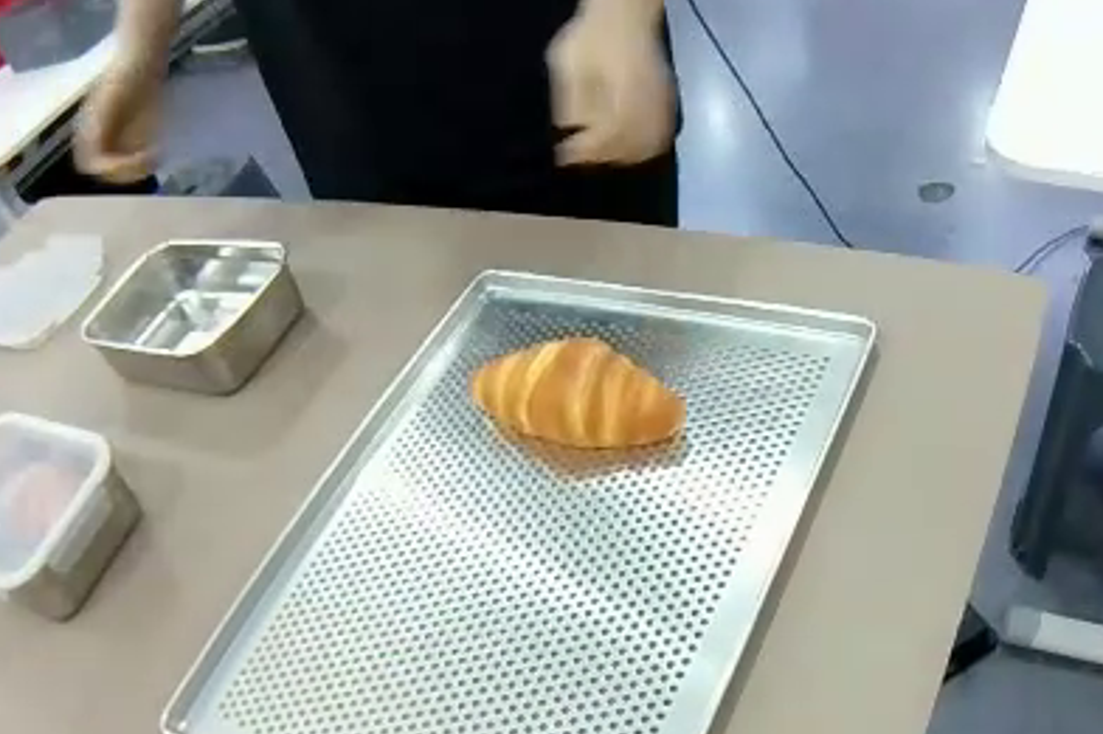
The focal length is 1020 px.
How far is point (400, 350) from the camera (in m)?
0.719
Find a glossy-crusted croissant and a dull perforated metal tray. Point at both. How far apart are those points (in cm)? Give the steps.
Glossy-crusted croissant: at (581, 397), depth ~ 59.2 cm
Dull perforated metal tray: at (521, 662), depth ~ 53.3 cm
Difference in the image plane ~ 14.9 cm
Depth difference = 59.2 - 53.3 = 5.9 cm
Straight-line distance = sqrt(difference in the image plane**2 + depth difference**2) = sqrt(14.9**2 + 5.9**2) = 16.0 cm
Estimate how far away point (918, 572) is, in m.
0.525
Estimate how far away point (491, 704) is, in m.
0.519
